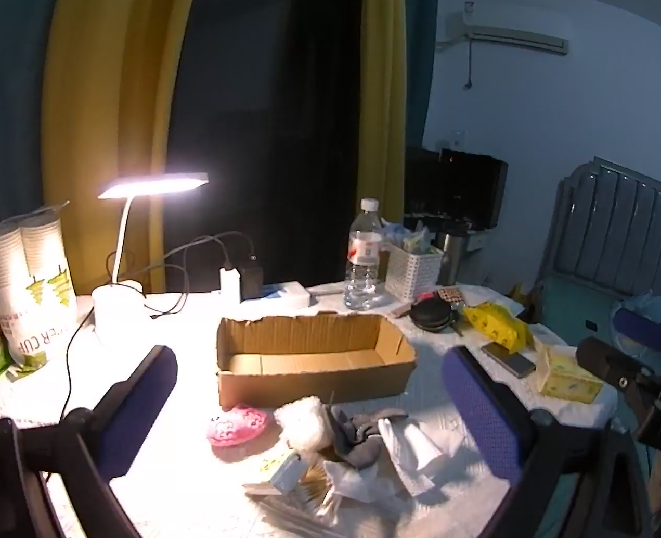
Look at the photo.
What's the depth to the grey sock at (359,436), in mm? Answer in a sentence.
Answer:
The distance between the lens and the grey sock at (359,436) is 315mm.
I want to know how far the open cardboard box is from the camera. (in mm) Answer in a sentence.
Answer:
The open cardboard box lies at roughly 481mm from the camera.
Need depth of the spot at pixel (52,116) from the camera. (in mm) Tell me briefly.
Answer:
The spot at pixel (52,116) sits 364mm from the camera.
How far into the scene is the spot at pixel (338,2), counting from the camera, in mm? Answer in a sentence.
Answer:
The picture puts the spot at pixel (338,2) at a depth of 1014mm.
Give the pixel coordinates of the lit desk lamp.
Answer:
(122,287)
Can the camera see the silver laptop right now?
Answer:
No.
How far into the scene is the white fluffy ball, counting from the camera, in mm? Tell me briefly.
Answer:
The depth at the white fluffy ball is 294mm.
